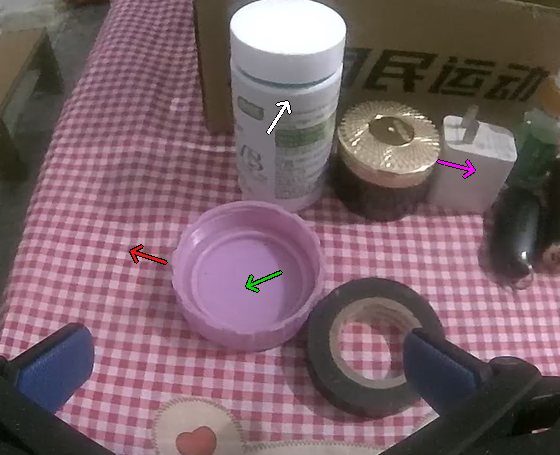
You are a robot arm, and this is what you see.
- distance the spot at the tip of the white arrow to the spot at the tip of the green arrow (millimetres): 89
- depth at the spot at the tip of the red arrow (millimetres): 245
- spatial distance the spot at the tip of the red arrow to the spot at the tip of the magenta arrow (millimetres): 184
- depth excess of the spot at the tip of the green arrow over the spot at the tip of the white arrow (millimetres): 32
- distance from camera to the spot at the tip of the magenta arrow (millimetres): 242
